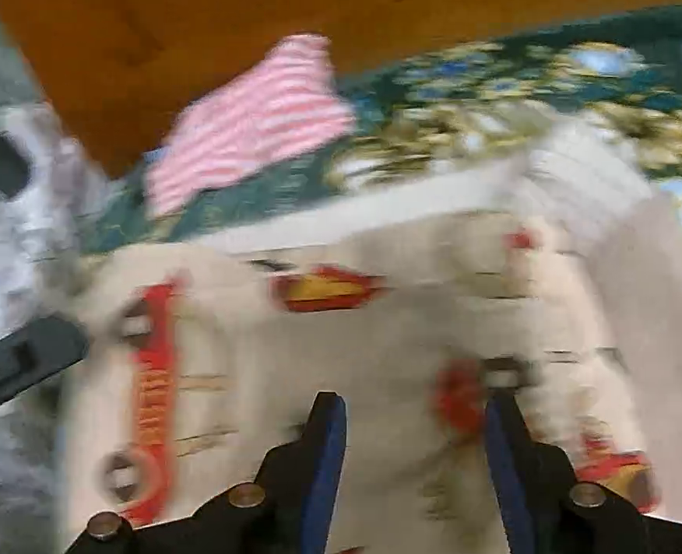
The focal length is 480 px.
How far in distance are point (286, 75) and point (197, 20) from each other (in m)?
0.120

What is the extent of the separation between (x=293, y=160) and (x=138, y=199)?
0.637 feet

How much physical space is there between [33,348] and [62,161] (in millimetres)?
460

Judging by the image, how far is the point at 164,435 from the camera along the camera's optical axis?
0.194 meters

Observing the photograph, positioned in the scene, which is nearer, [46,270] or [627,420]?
[627,420]

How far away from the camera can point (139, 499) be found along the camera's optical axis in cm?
18.4

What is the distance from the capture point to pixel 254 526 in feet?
0.239

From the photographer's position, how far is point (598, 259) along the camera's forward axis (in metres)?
0.172

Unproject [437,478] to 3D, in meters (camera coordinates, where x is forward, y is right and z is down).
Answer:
(0.147, 0.030, 0.067)

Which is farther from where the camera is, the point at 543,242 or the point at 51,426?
the point at 51,426

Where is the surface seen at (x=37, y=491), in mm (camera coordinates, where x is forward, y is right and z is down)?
(353, -293, 194)

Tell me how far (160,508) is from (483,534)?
5.22 inches

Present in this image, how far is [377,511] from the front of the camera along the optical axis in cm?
15.0

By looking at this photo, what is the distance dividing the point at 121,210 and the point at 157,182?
66 mm

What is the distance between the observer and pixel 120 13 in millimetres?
413

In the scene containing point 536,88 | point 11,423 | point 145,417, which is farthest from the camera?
point 536,88

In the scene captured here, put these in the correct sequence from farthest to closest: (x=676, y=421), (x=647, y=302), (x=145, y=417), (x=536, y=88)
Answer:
1. (x=536, y=88)
2. (x=145, y=417)
3. (x=647, y=302)
4. (x=676, y=421)

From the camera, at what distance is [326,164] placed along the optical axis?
439mm

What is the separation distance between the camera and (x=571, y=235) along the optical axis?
17.9cm

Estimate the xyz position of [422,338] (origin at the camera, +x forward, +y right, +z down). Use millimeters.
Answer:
(166, 28, 21)

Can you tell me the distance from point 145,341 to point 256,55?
0.384 metres

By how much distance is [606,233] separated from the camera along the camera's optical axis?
0.174m

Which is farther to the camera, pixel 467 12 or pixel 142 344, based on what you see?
pixel 467 12
